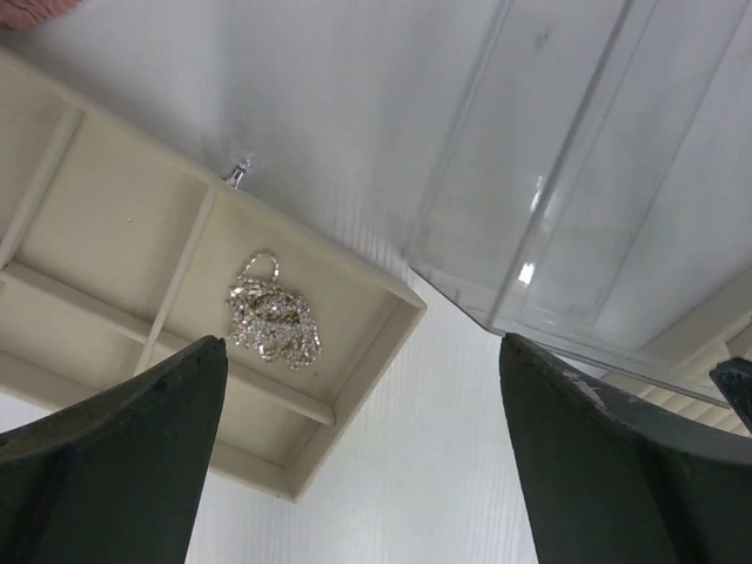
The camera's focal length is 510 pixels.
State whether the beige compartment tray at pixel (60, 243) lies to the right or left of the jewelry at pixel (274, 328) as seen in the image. Left.
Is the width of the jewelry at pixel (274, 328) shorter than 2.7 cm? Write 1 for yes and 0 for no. 0
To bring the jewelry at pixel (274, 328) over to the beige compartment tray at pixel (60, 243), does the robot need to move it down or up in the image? Up.
